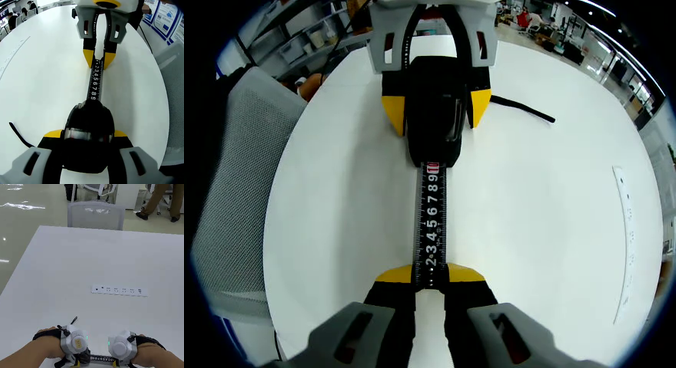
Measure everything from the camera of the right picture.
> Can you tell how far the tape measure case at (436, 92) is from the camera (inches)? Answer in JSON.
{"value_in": 3.7}
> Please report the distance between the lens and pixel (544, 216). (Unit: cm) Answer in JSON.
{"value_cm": 13.3}
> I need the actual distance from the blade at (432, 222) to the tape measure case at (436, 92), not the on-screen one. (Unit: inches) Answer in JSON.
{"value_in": 3.7}
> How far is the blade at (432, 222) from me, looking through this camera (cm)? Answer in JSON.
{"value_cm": 12.1}
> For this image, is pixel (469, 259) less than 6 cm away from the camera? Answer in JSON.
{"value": false}
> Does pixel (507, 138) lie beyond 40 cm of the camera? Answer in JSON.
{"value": false}
